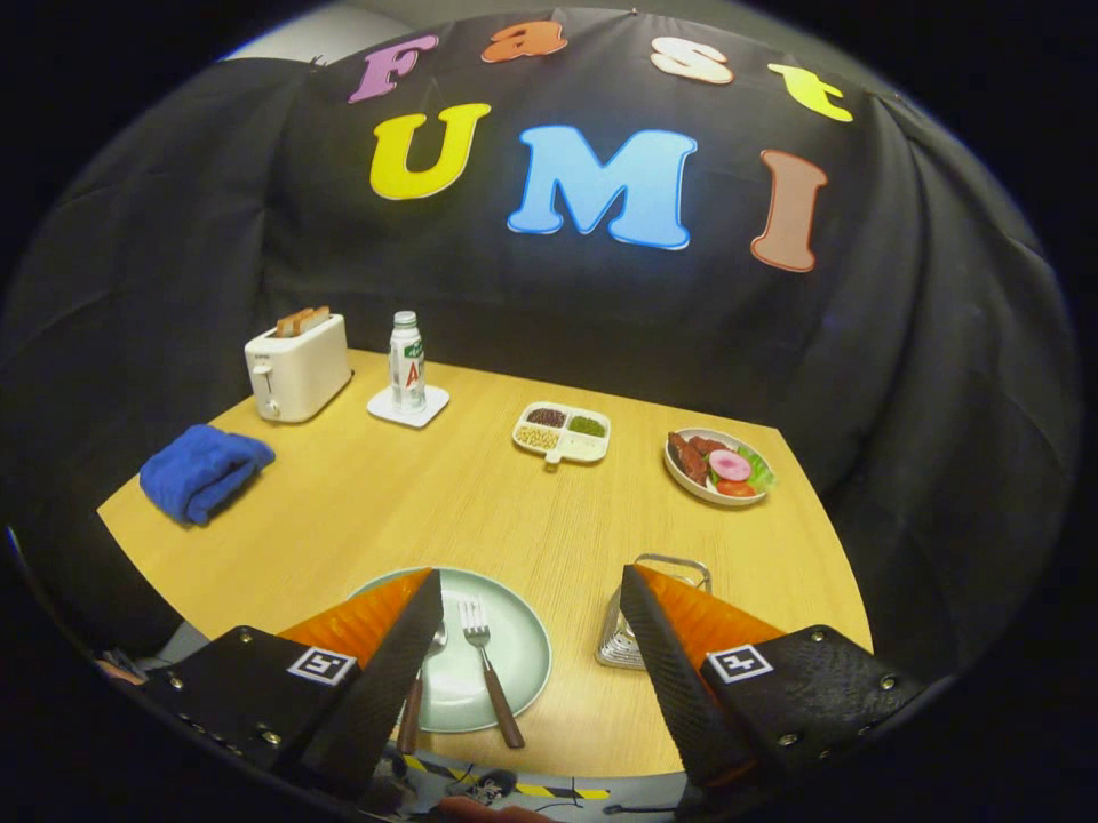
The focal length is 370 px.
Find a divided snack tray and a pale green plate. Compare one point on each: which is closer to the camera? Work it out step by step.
Divided snack tray: pixel (563, 432), depth ≈ 58.9 cm
Pale green plate: pixel (518, 652), depth ≈ 26.7 cm
Comparison: 26.7 < 58.9
Closer: pale green plate
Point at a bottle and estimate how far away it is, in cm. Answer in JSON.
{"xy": [407, 362], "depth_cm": 55.9}
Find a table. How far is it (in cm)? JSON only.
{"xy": [438, 514], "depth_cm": 42.5}
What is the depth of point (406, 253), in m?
0.664
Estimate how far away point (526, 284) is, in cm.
64.4
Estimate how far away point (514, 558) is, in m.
0.376
